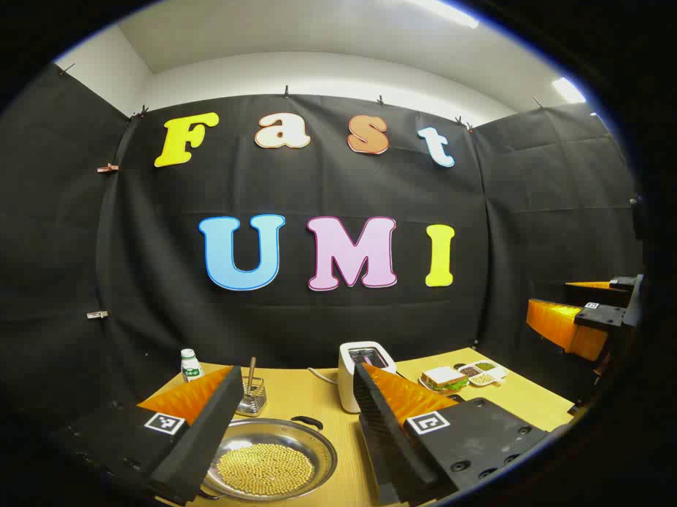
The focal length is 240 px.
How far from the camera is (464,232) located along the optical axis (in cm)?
104.7

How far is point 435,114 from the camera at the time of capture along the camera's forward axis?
3.453 feet

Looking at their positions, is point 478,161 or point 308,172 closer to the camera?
point 308,172

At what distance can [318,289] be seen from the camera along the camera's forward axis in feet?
2.96

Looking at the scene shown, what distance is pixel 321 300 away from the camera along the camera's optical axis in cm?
90.6

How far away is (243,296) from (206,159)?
67.5 centimetres

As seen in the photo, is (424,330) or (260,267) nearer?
(260,267)

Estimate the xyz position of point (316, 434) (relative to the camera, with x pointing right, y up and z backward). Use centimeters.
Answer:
(-2.5, -41.8, -34.3)

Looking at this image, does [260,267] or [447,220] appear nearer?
[260,267]

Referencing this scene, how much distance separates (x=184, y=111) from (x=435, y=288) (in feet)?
5.07

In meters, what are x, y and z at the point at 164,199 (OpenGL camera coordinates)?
(-0.710, 0.270, -0.765)

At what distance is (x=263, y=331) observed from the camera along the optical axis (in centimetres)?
85.7

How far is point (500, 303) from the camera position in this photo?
98.9 centimetres

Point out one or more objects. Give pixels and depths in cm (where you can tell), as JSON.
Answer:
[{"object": "stick", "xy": [252, 370], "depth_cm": 54.0}, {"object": "small bottle", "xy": [190, 364], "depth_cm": 45.2}, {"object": "white toaster", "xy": [350, 377]}, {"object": "sandwich plate", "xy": [444, 379], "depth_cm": 54.6}, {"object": "shallow steel pot", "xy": [269, 461]}]

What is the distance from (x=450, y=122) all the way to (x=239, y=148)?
3.860 ft

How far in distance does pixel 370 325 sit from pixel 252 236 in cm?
62.9

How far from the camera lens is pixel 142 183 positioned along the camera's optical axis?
2.377 ft

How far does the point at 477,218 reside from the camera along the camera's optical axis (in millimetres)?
1070
